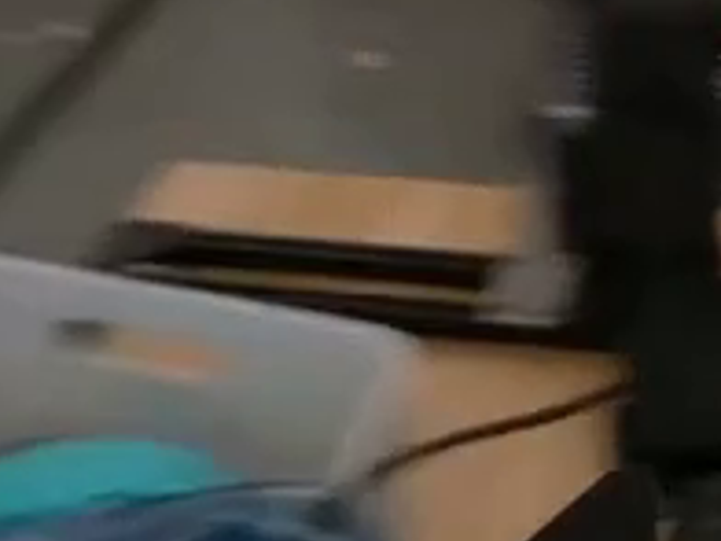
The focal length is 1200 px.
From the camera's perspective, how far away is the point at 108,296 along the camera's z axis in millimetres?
600

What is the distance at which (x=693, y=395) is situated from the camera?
1.615 ft

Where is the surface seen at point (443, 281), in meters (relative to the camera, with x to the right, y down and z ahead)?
(0.064, 0.008, 0.919)

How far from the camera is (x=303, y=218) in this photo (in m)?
1.02

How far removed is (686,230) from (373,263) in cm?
47.0

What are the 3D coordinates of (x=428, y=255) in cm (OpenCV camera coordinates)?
(5.5, -1.1, 93.9)

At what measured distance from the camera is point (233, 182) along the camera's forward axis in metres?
1.07

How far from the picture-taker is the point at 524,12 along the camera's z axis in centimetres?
317.0

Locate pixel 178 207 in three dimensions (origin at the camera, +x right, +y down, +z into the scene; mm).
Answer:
(-140, -50, 1053)

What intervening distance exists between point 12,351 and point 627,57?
13.44 inches

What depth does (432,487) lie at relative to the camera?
2.529 ft

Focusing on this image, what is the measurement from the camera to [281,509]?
1.546 ft

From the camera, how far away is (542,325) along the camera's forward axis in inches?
33.87

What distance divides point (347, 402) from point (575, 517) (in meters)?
0.49

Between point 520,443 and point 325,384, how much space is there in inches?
9.98

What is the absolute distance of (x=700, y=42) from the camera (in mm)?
477

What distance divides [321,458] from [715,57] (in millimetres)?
275
